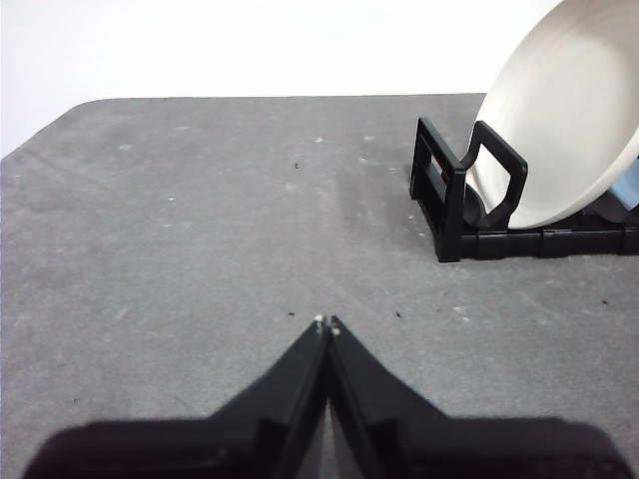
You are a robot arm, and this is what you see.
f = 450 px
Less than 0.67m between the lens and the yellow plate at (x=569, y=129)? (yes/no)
Yes.
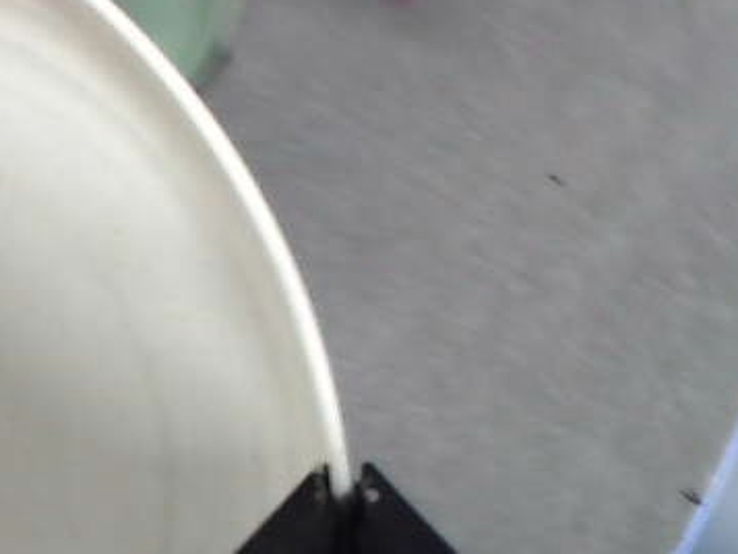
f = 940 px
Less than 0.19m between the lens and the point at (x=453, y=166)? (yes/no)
No.
